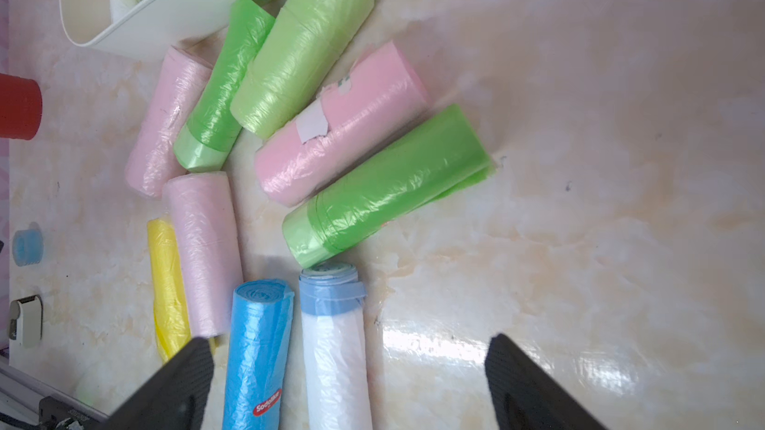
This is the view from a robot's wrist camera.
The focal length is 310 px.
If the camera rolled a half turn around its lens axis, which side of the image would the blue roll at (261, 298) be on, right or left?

right

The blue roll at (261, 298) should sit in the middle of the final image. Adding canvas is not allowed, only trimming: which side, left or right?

right

